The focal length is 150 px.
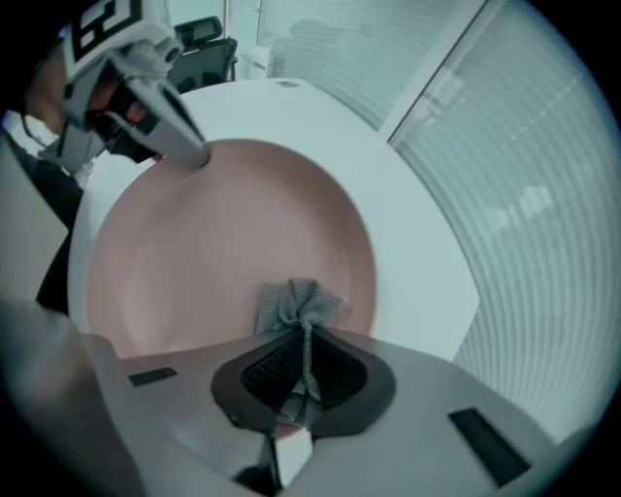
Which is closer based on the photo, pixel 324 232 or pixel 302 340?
pixel 302 340

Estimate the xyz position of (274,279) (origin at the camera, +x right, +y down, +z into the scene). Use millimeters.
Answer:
(-30, 23, 116)

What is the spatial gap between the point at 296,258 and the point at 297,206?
51mm

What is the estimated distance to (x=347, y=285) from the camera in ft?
0.383

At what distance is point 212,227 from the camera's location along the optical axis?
0.122 meters

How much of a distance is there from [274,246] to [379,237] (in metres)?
0.116

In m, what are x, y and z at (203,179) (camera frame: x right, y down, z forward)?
(-0.115, -0.076, 0.127)

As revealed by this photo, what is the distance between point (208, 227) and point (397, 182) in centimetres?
25.6

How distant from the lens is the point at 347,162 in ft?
0.620

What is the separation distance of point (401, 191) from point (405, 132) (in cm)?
16.5

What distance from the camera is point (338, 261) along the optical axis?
0.125 meters

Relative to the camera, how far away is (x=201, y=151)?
107 mm

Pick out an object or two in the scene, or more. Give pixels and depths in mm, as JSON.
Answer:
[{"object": "cloth", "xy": [296, 303], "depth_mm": 111}]

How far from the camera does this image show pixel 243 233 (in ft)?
0.411

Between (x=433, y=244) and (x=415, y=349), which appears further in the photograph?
(x=433, y=244)

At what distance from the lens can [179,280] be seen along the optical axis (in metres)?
0.103

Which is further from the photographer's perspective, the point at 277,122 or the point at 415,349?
the point at 277,122

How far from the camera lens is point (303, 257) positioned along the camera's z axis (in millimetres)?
123
